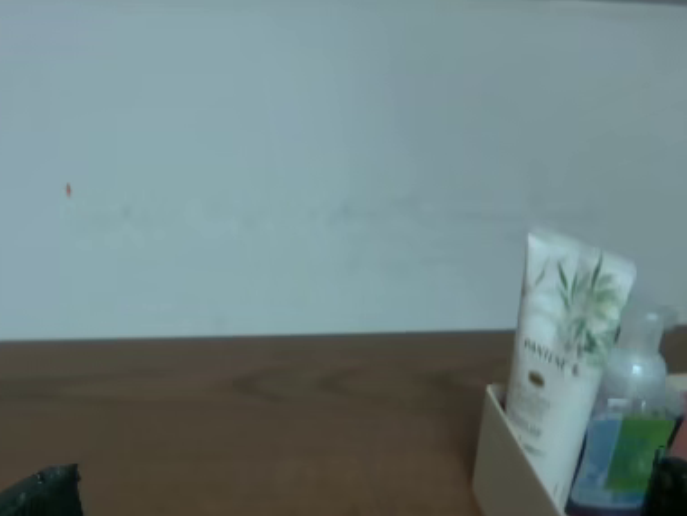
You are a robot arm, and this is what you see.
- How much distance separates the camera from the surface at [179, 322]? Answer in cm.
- 64.8 centimetres.
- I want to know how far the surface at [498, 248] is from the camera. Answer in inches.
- 25.7 inches.
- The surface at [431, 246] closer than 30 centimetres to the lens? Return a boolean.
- False
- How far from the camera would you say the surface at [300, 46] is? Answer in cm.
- 55.8 centimetres.
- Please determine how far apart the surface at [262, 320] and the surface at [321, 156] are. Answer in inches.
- 7.7 inches.
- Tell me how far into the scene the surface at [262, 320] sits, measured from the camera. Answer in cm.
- 65.8 centimetres.
